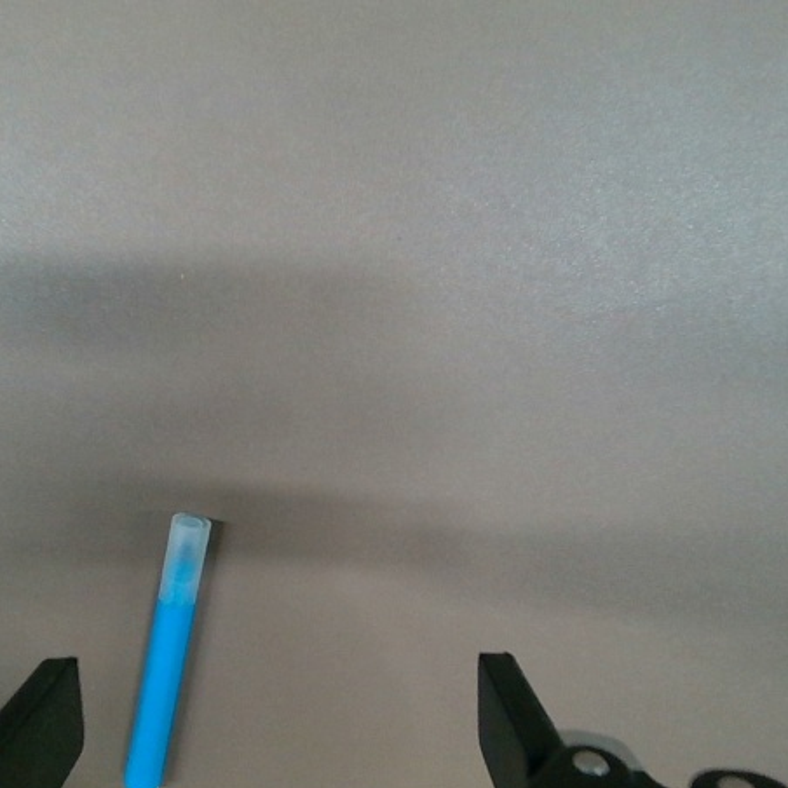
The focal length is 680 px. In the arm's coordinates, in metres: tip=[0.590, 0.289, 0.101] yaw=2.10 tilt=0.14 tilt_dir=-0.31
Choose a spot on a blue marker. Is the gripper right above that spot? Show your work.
Blue marker: at (187, 544)
Spot straight below the gripper: (322, 520)
Error right in the image ≈ -0.052 m
Error up in the image ≈ -0.008 m
Image right, in the arm's axes = (cos(yaw), sin(yaw)) = (cos(2.10), sin(2.10)) = (-0.505, 0.863)
Image up, in the arm's axes = (-sin(yaw), cos(yaw)) = (-0.863, -0.505)
Move = error right × image right + error up × image up = -0.052 × (-0.505, 0.863) + (-0.008) × (-0.863, -0.505) = (0.033, -0.041) m
Goal = tip + move = (0.590, 0.289) + (0.033, -0.041) = (0.623, 0.248) m
Length of the move = √(0.033² + (-0.041)²) = 0.053 m
Lined up (within 0.02 m)? 0.053 ≥ 0.02, so no
